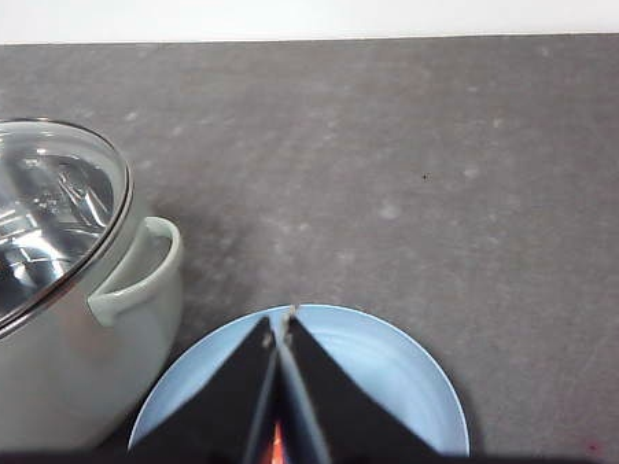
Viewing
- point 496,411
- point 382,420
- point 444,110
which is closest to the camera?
point 382,420

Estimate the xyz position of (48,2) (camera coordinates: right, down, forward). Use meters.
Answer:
(-0.394, -0.348, 0.911)

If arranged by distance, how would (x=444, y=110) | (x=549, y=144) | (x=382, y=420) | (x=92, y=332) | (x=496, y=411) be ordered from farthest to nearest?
1. (x=444, y=110)
2. (x=549, y=144)
3. (x=496, y=411)
4. (x=92, y=332)
5. (x=382, y=420)

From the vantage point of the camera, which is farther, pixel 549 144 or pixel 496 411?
pixel 549 144

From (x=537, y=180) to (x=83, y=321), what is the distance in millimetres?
392

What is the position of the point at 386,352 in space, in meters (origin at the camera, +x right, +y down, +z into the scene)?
(0.051, 0.080, 0.419)

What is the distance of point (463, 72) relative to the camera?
2.301 feet

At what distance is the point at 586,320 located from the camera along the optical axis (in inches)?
16.95

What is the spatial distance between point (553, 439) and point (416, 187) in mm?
252

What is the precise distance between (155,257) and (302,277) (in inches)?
5.83

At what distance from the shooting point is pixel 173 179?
2.050 feet

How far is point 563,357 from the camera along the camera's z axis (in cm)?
41.2

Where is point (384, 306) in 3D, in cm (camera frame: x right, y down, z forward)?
(5.6, 5.5, 46.3)

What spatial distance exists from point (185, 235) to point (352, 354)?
207 millimetres

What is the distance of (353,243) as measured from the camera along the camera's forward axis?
1.702ft

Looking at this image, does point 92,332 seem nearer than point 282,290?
Yes

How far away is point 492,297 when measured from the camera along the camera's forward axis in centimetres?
45.6

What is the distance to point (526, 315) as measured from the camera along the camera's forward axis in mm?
440

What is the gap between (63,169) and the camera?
45.9 centimetres

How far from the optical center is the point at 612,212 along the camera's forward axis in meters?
0.503

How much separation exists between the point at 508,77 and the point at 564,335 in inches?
13.68

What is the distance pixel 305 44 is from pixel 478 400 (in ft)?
1.840

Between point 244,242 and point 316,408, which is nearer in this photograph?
point 316,408
